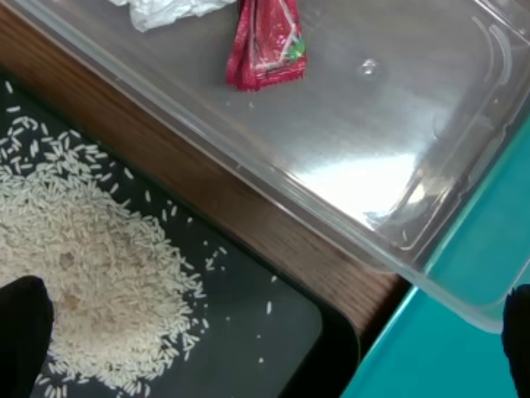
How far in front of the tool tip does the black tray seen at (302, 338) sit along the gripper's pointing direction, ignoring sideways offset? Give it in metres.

Roughly 0.128 metres ahead of the tips.

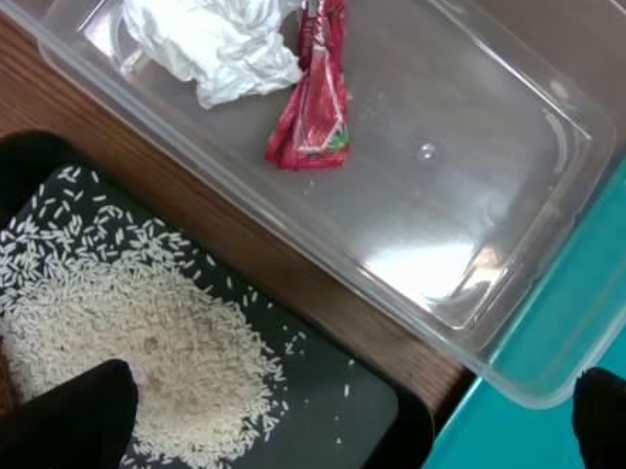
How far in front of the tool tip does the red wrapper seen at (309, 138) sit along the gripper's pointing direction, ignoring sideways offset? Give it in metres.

Roughly 0.180 metres ahead of the tips.

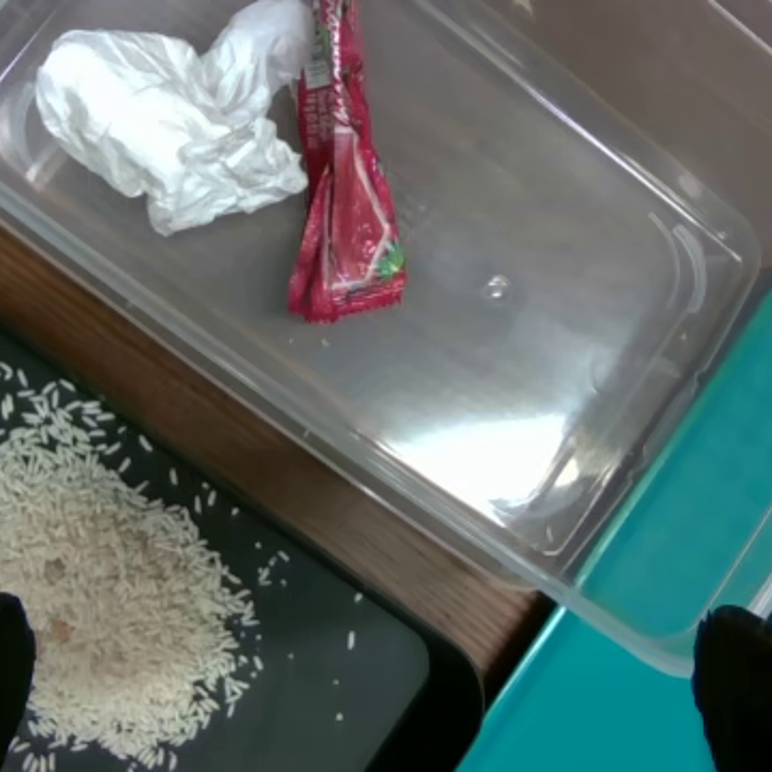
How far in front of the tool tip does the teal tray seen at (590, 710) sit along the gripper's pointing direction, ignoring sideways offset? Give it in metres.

Roughly 0.130 metres ahead of the tips.

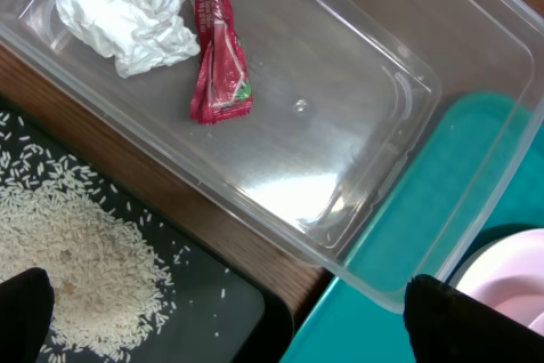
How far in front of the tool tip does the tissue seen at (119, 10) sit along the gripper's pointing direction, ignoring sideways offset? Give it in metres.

Roughly 0.165 metres ahead of the tips.

